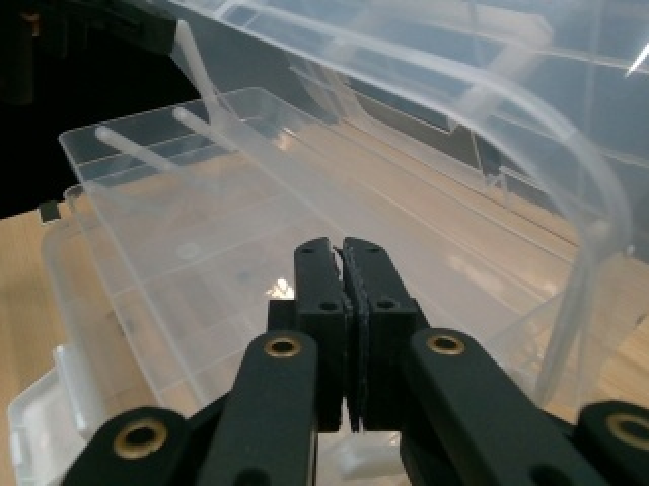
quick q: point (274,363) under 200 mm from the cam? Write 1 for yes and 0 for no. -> 1
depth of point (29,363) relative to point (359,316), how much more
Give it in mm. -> Around 268 mm
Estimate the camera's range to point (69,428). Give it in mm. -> Around 231 mm
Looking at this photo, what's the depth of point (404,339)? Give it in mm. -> Around 79 mm
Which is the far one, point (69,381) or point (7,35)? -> Point (7,35)
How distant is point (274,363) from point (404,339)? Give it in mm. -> Around 26 mm
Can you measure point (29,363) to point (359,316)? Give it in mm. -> Around 378 mm
